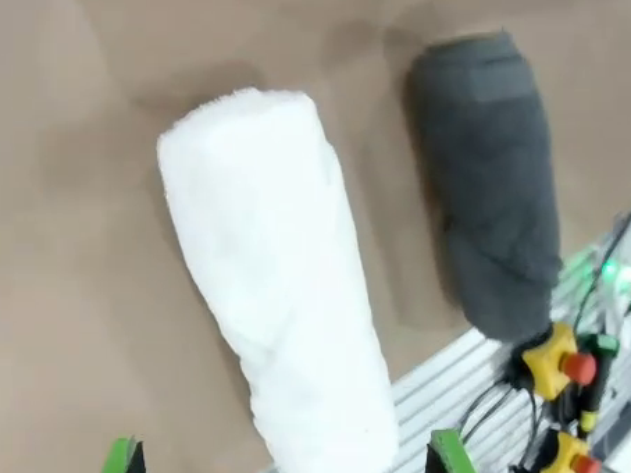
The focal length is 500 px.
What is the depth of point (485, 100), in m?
0.256
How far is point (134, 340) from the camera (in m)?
0.277
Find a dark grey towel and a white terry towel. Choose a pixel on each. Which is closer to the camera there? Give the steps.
Dark grey towel: pixel (481, 124), depth ≈ 26.3 cm
White terry towel: pixel (249, 167), depth ≈ 21.4 cm
Depths: 21.4 < 26.3
Answer: white terry towel
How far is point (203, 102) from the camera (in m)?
0.258
